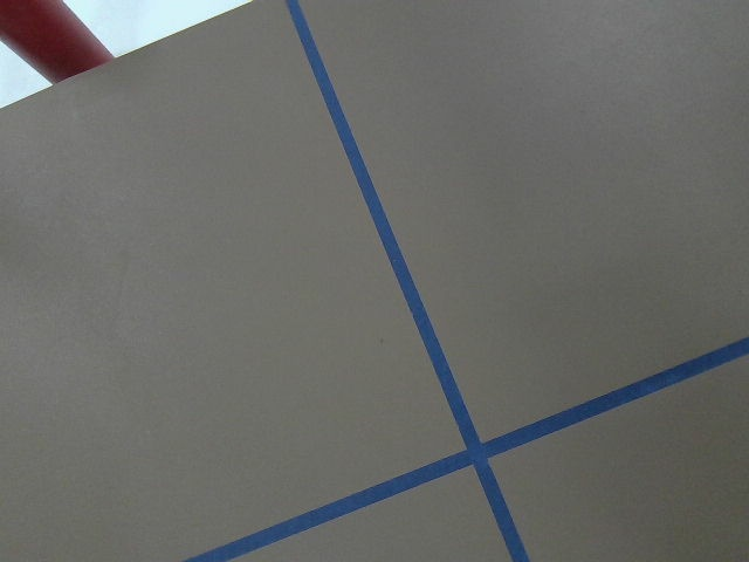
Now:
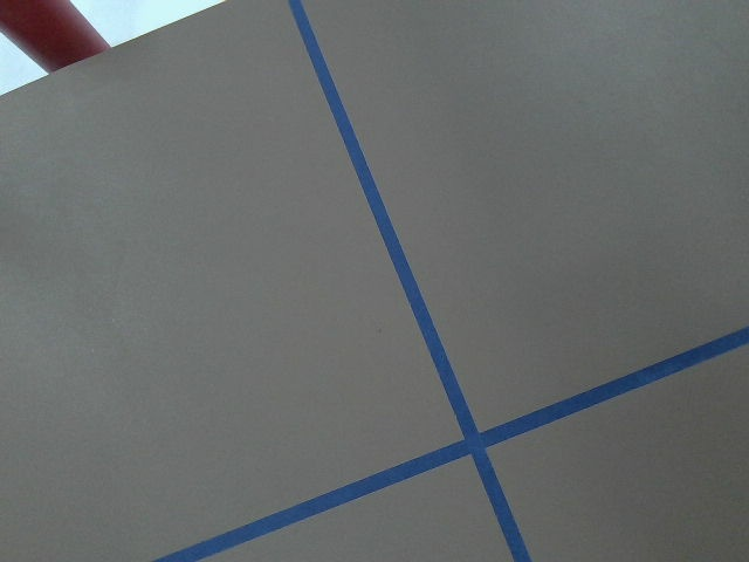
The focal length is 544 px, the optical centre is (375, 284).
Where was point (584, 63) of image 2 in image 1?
[585, 72]
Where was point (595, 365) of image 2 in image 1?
[597, 375]
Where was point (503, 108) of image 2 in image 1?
[504, 117]
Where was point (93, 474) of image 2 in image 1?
[97, 484]
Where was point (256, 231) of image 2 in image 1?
[259, 241]
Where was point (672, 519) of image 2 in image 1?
[675, 529]
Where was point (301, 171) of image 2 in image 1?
[303, 181]
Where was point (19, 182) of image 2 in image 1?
[23, 192]
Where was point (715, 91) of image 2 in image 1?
[717, 100]
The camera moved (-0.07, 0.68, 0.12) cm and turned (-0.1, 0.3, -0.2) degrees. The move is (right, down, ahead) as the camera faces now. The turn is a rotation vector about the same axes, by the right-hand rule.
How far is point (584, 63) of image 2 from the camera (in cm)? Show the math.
Match in image 1: (585, 72)
Lens distortion: small
Corrected for the turn = (585, 72) rotated by (0.1, -0.3, 0.2) degrees = (583, 72)
Parallax in y = 72 - 63 = 9 px, too small to triangulate
Depth ~ 41.3 cm
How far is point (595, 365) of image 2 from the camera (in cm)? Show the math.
Match in image 1: (597, 375)
Lens distortion: small
Corrected for the turn = (597, 375) rotated by (0.1, -0.3, 0.2) degrees = (593, 375)
Parallax in y = 375 - 365 = 10 px
Pixels from centre = 375 - 284 = 91 px
Depth = (focal length * move down - pixels from centre * move ahead) / parallax = (544 * 0.68 - 91 * 0.12) / 10 = (369.92 - 10.92) / 10 = 359 / 10 = 35.9 cm
